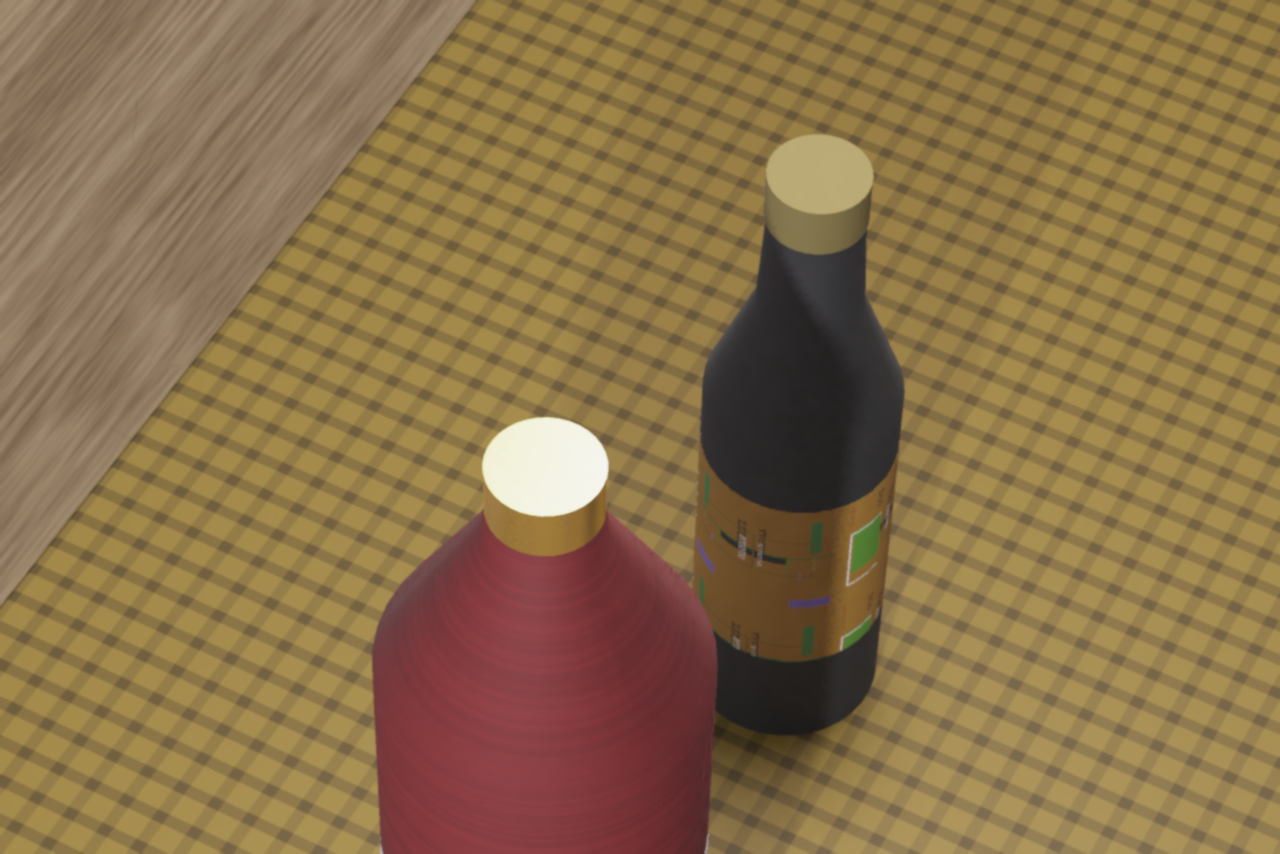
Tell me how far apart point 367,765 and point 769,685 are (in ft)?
0.423

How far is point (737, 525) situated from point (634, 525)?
0.130m

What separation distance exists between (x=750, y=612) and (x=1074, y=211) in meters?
0.259

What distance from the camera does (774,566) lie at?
4.281ft

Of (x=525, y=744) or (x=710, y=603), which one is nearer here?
(x=525, y=744)

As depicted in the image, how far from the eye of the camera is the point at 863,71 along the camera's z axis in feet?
5.103

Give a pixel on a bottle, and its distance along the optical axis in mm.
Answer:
(800, 457), 1264 mm

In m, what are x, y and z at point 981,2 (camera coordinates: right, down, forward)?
(0.124, -0.154, 1.578)

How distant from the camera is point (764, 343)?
1.250 metres

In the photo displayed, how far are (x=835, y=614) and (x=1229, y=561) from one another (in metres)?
0.163

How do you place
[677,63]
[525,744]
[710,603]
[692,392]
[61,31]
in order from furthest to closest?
[61,31] → [677,63] → [692,392] → [710,603] → [525,744]

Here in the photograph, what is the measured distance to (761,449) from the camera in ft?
4.153

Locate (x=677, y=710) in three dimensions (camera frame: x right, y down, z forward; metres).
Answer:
(0.009, 0.071, 1.084)

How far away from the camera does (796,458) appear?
1.264m

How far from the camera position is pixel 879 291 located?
1490 mm

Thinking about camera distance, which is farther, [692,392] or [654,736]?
[692,392]

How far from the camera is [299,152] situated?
2.487 metres

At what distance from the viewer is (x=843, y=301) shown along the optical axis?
48.62 inches
